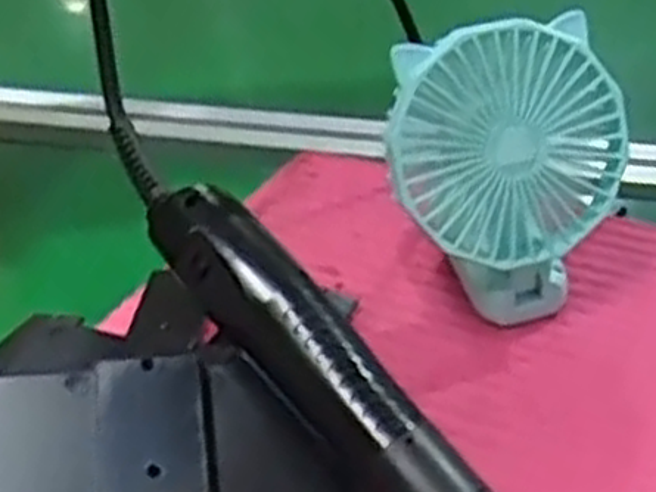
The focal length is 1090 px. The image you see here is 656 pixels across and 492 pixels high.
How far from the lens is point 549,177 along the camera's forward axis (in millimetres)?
451

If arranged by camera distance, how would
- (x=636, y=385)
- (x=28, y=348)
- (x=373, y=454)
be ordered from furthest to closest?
(x=28, y=348)
(x=636, y=385)
(x=373, y=454)

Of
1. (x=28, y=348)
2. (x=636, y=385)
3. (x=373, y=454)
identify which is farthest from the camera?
(x=28, y=348)

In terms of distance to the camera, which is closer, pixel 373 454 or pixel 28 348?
pixel 373 454

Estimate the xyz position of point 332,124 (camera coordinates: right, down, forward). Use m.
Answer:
(0.003, -0.072, 0.655)

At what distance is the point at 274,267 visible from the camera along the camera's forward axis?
0.418 metres

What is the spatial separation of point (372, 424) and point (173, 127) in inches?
14.17

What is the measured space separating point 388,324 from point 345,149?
0.171 metres

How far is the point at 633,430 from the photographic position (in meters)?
0.418

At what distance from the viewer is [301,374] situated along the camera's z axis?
0.396m

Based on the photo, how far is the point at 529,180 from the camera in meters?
0.450

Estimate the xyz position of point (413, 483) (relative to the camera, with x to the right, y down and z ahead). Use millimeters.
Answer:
(29, 81, 368)

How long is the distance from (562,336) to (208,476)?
0.568 ft

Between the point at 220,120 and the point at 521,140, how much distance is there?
283 millimetres

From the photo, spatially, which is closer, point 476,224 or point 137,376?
point 137,376

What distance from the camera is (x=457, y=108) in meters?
0.442

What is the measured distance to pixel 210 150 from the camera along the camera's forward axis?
676 mm

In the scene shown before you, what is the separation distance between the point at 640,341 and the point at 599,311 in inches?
1.15

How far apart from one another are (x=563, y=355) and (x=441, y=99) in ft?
0.406

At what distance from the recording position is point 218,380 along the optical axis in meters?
0.442

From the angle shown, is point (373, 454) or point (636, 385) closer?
point (373, 454)

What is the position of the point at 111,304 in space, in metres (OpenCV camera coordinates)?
(-0.103, 0.028, 0.540)

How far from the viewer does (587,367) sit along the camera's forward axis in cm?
45.3
